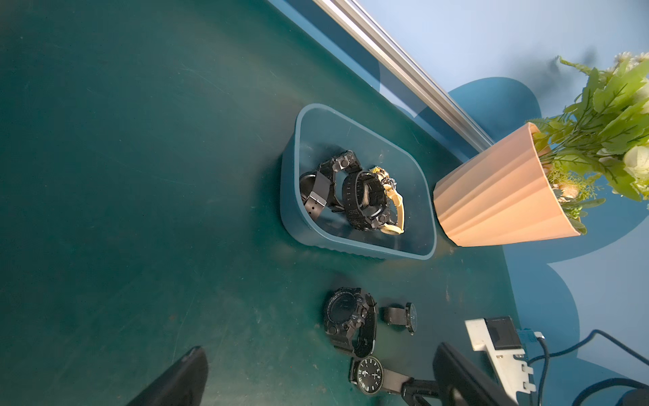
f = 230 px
Say someone nudges the peach flowerpot straight away from the middle of the picture. Would it slide left or right?
right
Cutting away the image from the bottom up, is the black watch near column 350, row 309 gone before the peach flowerpot?
yes
To close the gap between the peach flowerpot and the black watch by moving only the black watch, which way should the arm slide it in the image, right or left?
right
Towing the peach flowerpot and the black watch away from the lens together, is the peach flowerpot the trailing one?
no
